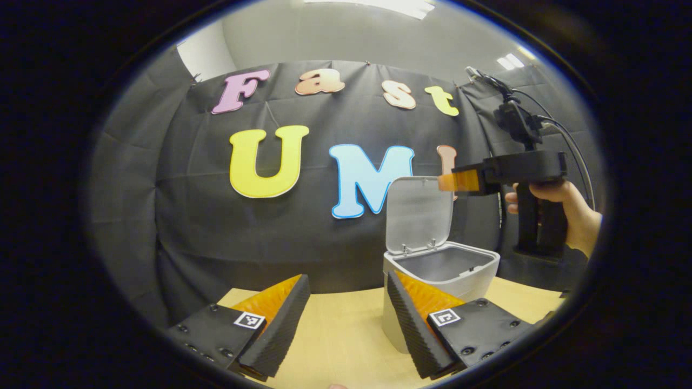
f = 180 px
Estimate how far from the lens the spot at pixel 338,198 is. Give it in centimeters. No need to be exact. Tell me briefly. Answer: Looking through the camera, the spot at pixel 338,198 is about 68 cm away.
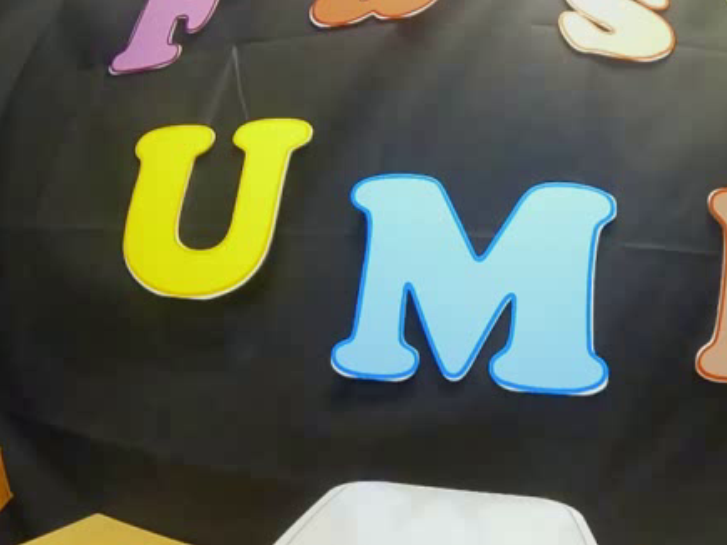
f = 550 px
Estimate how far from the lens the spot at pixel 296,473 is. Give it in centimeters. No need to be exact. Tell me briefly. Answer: Looking through the camera, the spot at pixel 296,473 is about 69 cm away.
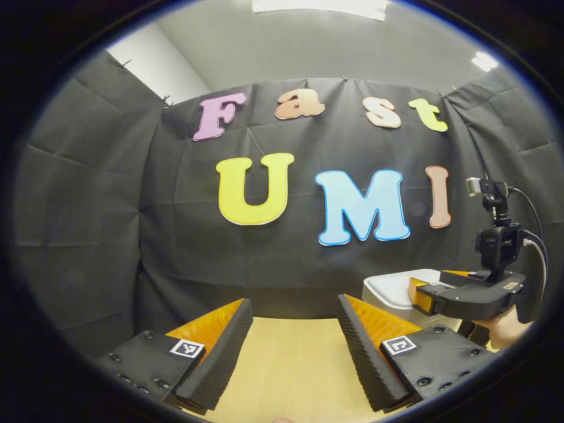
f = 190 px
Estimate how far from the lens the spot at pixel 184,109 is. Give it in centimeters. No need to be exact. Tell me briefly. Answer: Looking through the camera, the spot at pixel 184,109 is about 93 cm away.
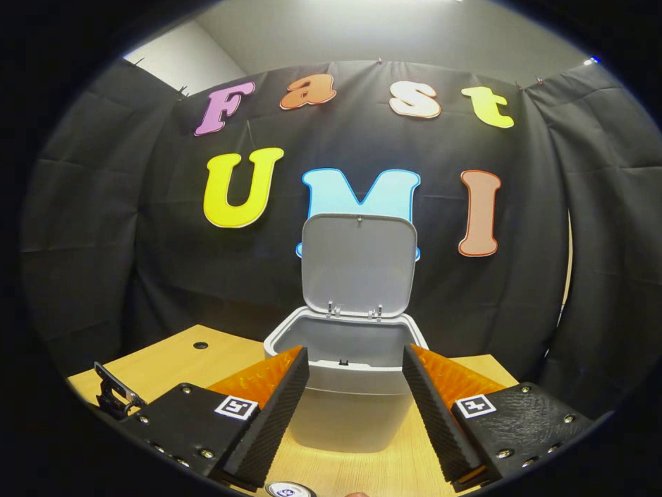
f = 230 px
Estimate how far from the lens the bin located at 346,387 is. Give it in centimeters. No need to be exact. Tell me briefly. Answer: Looking through the camera, the bin located at 346,387 is about 20 cm away.
